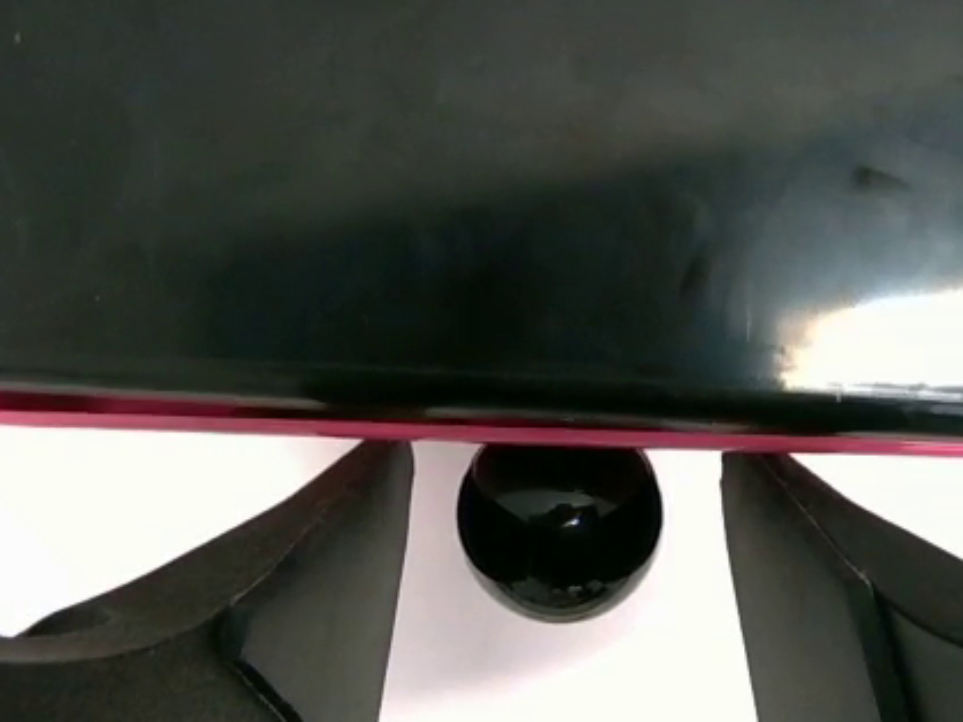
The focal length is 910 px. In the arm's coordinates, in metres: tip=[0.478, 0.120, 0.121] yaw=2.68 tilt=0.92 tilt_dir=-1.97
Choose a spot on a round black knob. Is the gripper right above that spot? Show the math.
Round black knob: pixel (559, 525)
Going straight down, the gripper lands at: (564, 450)
Error right in the picture: about 0.000 m
Error up in the picture: about -0.009 m
Picture right, in the arm's axes = (cos(yaw), sin(yaw)) = (cos(2.68), sin(2.68)) = (-0.895, 0.445)
Picture up, in the arm's axes = (-sin(yaw), cos(yaw)) = (-0.445, -0.895)
Move = error right * picture right + error up * picture up = 0.000 * (-0.895, 0.445) + (-0.009) * (-0.445, -0.895) = (0.004, 0.008) m
Target = tip + move = (0.478, 0.120) + (0.004, 0.008) = (0.482, 0.128) m
Distance to move = sqrt(0.004^2 + 0.008^2) = 0.009 m
Lined up (within 0.02 m)? 0.009 < 0.02, so yes
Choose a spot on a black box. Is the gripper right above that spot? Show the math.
Black box: pixel (566, 56)
Going straight down, the gripper lands at: (564, 450)
Error right in the picture: about 0.005 m
Error up in the picture: about 0.049 m
Picture right, in the arm's axes = (cos(yaw), sin(yaw)) = (cos(2.68), sin(2.68)) = (-0.895, 0.445)
Picture up, in the arm's axes = (-sin(yaw), cos(yaw)) = (-0.445, -0.895)
Move = error right * picture right + error up * picture up = 0.005 * (-0.895, 0.445) + 0.049 * (-0.445, -0.895) = (-0.026, -0.042) m
Target = tip + move = (0.478, 0.120) + (-0.026, -0.042) = (0.452, 0.078) m
Distance to move = sqrt((-0.026)^2 + (-0.042)^2) = 0.049 m
Lined up (within 0.02 m)? 0.049 >= 0.02, so no
